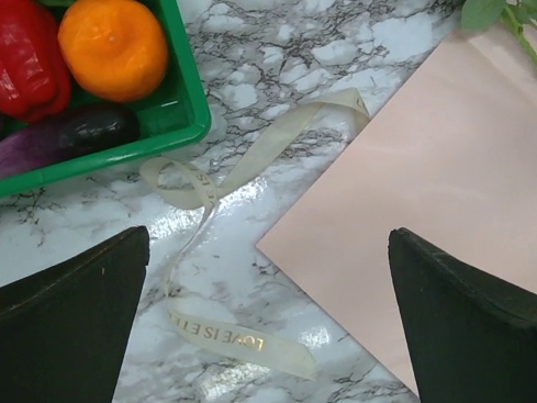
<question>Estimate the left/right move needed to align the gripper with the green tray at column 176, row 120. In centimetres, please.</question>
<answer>8.6 cm left</answer>
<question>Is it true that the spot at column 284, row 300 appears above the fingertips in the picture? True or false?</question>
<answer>false</answer>
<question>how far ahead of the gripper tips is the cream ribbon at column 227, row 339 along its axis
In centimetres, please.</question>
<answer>4.6 cm</answer>
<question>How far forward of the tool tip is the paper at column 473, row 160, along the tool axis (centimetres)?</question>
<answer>18.0 cm</answer>
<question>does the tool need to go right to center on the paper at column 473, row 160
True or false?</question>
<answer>true</answer>
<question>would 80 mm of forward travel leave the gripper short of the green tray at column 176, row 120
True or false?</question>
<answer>true</answer>
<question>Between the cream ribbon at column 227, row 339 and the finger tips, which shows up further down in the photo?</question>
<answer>the cream ribbon at column 227, row 339</answer>
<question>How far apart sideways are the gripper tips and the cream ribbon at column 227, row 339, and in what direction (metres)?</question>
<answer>0.041 m left</answer>
